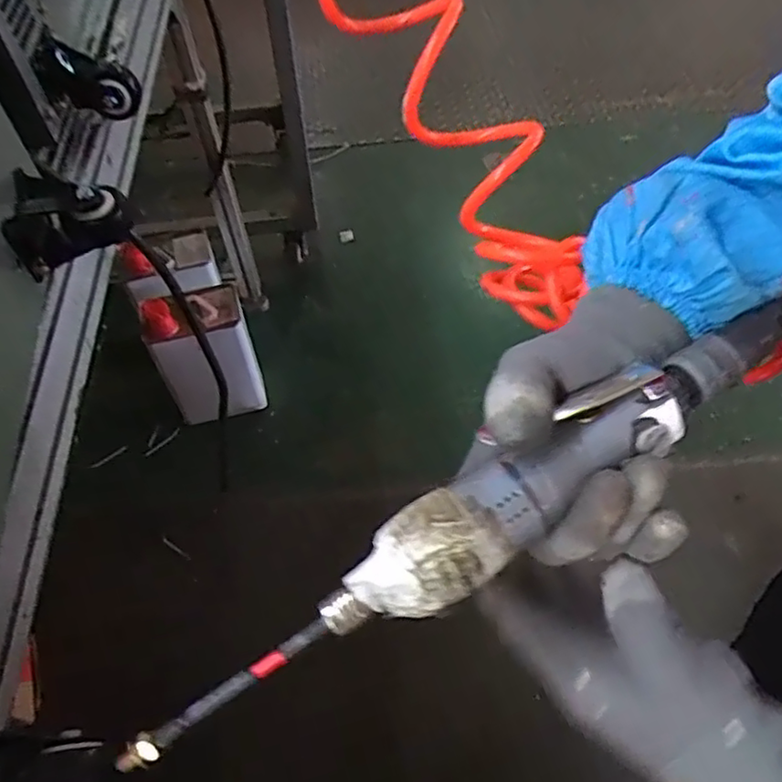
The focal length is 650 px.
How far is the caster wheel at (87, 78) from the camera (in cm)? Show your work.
Endpoints: (31, 61), (140, 104)
Real size ≈ 11.1 cm
Apparent size = √((140 − 31)² + (104 − 61)²) = 117 px
Distance from the camera = focal length × real size ÷ apparent size = 650 × 11.1 ÷ 117 = 61.7 cm
